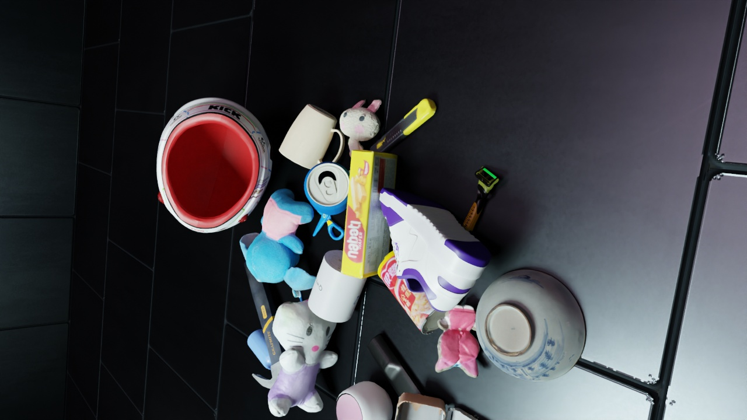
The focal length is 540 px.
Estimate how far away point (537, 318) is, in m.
0.656
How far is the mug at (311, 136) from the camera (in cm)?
100.6
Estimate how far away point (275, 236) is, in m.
1.029
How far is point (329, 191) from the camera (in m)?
0.876
